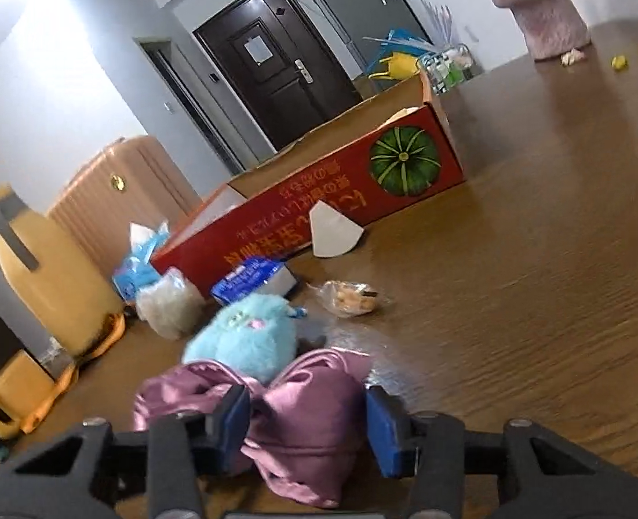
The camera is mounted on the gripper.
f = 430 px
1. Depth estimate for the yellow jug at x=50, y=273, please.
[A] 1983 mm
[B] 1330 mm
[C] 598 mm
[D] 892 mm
[C] 598 mm
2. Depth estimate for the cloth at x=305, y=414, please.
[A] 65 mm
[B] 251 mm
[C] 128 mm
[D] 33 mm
[C] 128 mm
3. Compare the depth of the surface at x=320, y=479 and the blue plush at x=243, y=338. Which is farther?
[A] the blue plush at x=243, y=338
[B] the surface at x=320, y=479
[A] the blue plush at x=243, y=338
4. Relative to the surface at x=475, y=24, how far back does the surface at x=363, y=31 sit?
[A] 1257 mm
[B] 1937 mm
[A] 1257 mm
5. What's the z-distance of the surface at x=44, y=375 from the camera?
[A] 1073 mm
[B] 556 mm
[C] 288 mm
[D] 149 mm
[B] 556 mm
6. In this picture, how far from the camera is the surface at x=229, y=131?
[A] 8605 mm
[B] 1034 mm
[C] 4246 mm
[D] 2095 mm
[C] 4246 mm
